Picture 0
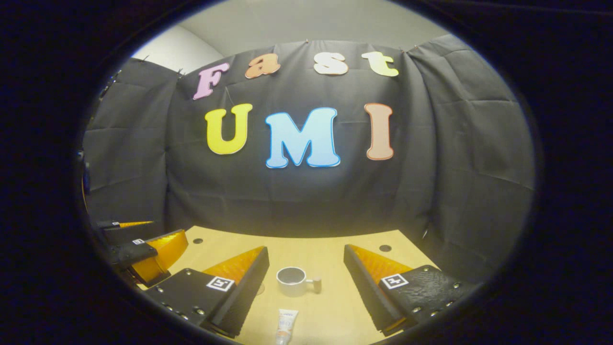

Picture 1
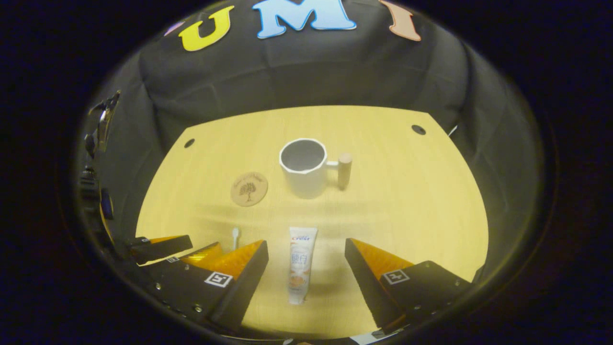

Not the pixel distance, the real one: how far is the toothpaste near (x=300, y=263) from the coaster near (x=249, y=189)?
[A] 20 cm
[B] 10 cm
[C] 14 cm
[A]
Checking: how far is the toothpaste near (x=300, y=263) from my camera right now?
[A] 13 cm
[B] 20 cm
[B]
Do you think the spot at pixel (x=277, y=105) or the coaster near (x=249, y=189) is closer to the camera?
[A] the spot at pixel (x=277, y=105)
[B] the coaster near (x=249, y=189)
[B]
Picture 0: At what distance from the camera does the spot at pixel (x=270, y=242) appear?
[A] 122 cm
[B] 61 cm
[B]
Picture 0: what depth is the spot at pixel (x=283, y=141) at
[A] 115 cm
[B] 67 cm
[B]
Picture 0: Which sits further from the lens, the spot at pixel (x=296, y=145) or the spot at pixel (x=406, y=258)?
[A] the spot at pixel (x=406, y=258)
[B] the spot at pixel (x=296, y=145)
[B]
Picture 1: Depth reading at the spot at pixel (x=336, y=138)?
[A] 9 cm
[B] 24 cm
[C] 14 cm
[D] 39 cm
[D]
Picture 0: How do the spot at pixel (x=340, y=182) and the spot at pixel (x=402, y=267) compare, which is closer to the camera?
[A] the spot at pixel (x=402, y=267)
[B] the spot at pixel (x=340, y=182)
[A]
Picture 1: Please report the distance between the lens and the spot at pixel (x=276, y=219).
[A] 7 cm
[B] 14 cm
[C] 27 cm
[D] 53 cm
[C]
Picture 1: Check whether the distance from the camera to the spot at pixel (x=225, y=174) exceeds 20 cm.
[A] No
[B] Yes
[B]
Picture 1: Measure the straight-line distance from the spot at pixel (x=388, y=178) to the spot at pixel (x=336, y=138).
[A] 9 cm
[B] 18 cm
[B]
